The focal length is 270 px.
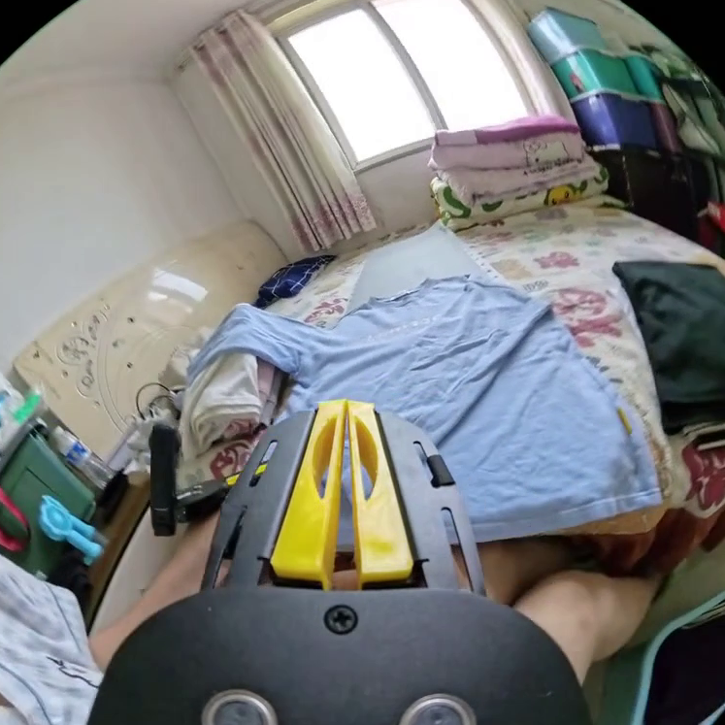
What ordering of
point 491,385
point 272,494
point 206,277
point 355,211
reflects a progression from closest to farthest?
point 272,494, point 491,385, point 206,277, point 355,211

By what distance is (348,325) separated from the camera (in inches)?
32.45

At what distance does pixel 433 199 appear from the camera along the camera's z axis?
5.930ft

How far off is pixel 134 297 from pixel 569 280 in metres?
1.758

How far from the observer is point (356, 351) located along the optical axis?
66.0cm

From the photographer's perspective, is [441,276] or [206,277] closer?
[441,276]

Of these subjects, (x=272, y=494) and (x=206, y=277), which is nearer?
(x=272, y=494)

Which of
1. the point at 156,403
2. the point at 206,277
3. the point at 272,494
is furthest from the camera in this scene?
the point at 206,277

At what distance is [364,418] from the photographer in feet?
0.346

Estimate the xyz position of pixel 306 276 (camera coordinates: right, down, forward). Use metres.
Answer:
(-0.366, -0.582, 1.773)

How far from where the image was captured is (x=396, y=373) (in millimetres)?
529

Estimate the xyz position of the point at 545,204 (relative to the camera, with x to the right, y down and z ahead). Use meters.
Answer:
(0.923, -0.834, 1.109)

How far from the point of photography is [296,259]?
7.486 feet

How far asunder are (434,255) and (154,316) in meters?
1.360

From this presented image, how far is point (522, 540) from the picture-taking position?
257 mm

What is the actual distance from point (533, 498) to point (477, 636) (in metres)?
0.287

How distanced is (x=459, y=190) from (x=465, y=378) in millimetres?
1197

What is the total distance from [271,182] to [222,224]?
491 millimetres

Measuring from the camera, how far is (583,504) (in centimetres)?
21.3

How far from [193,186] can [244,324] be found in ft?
6.062

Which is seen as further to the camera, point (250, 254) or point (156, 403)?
point (250, 254)

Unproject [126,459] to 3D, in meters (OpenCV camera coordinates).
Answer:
(-0.972, 0.358, 0.813)

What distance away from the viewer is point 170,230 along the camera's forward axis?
1.411m
